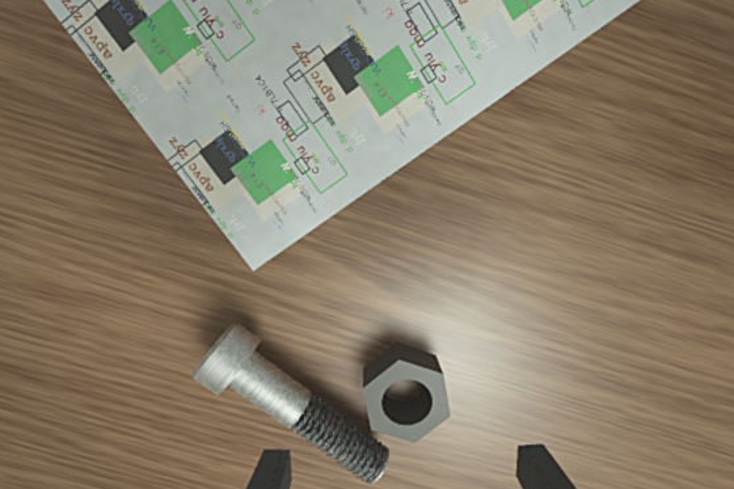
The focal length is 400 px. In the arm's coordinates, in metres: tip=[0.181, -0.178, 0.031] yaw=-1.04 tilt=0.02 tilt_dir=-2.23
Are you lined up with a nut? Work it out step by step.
Nut: pixel (413, 410)
Spot straight below the gripper: (391, 370)
Error right in the image ~ 0.012 m
Error up in the image ~ -0.028 m
Image right, in the arm's axes = (cos(yaw), sin(yaw)) = (cos(-1.04), sin(-1.04)) = (0.506, -0.862)
Image up, in the arm's axes = (-sin(yaw), cos(yaw)) = (0.862, 0.506)
Move = error right * image right + error up * image up = 0.012 * (0.506, -0.862) + (-0.028) * (0.862, 0.506) = (-0.018, -0.025) m
Goal = tip + move = (0.181, -0.178) + (-0.018, -0.025) = (0.163, -0.203) m
Distance to move = sqrt((-0.018)**2 + (-0.025)**2) = 0.031 m
Lined up (within 0.02 m)? 0.031 >= 0.02, so no
